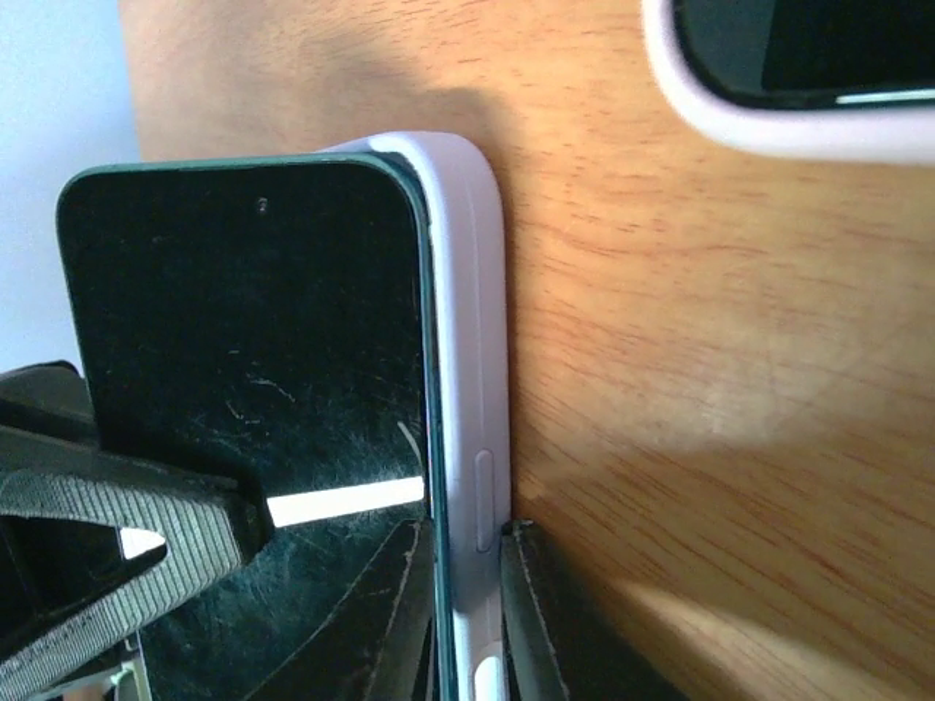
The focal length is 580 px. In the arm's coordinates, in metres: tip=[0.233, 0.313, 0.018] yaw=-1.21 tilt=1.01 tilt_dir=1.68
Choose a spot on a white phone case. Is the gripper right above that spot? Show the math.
White phone case: at (456, 175)
Spot straight below the gripper: (467, 549)
Offset right in the image ≈ -0.002 m
Offset up in the image ≈ 0.060 m
Image right, in the arm's axes = (cos(yaw), sin(yaw)) = (cos(-1.21), sin(-1.21)) = (0.353, -0.936)
Image up, in the arm's axes = (-sin(yaw), cos(yaw)) = (0.936, 0.353)
Move = offset right * image right + offset up * image up = -0.002 * (0.353, -0.936) + 0.060 * (0.936, 0.353) = (0.055, 0.023) m
Goal = tip + move = (0.233, 0.313) + (0.055, 0.023) = (0.288, 0.336) m
Length of the move = sqrt(0.055^2 + 0.023^2) = 0.060 m
Lined up (within 0.02 m)? 0.060 >= 0.02, so no
